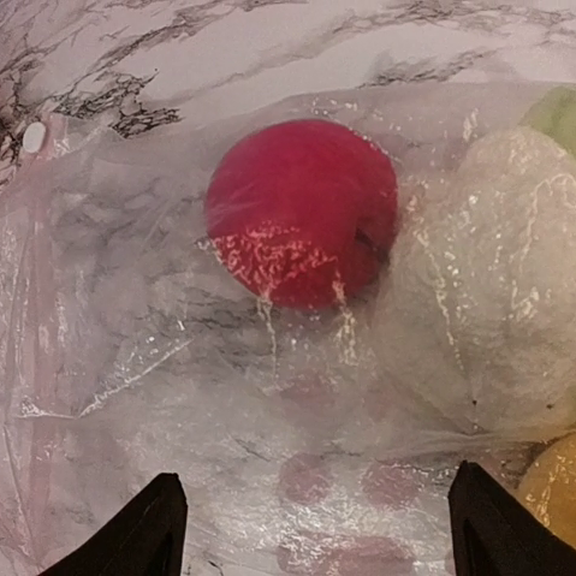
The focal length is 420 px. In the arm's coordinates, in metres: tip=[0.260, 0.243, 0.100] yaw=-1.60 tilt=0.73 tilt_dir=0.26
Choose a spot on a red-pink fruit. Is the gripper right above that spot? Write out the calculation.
Red-pink fruit: pixel (301, 197)
Spot straight below the gripper: (365, 440)
Error right in the image ≈ -0.011 m
Error up in the image ≈ 0.088 m
Image right, in the arm's axes = (cos(yaw), sin(yaw)) = (cos(-1.60), sin(-1.60)) = (-0.029, -1.000)
Image up, in the arm's axes = (-sin(yaw), cos(yaw)) = (1.000, -0.029)
Move = error right * image right + error up * image up = -0.011 * (-0.029, -1.000) + 0.088 * (1.000, -0.029) = (0.088, 0.008) m
Target = tip + move = (0.260, 0.243) + (0.088, 0.008) = (0.348, 0.251) m
Distance to move = sqrt(0.088^2 + 0.008^2) = 0.088 m
Lined up (within 0.02 m)? 0.088 >= 0.02, so no
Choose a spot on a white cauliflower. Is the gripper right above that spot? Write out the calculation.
White cauliflower: pixel (509, 312)
Spot straight below the gripper: (365, 440)
Error right in the image ≈ 0.053 m
Error up in the image ≈ 0.046 m
Image right, in the arm's axes = (cos(yaw), sin(yaw)) = (cos(-1.60), sin(-1.60)) = (-0.029, -1.000)
Image up, in the arm's axes = (-sin(yaw), cos(yaw)) = (1.000, -0.029)
Move = error right * image right + error up * image up = 0.053 * (-0.029, -1.000) + 0.046 * (1.000, -0.029) = (0.044, -0.054) m
Target = tip + move = (0.260, 0.243) + (0.044, -0.054) = (0.304, 0.189) m
Distance to move = sqrt(0.044^2 + (-0.054)^2) = 0.070 m
Lined up (within 0.02 m)? 0.070 >= 0.02, so no
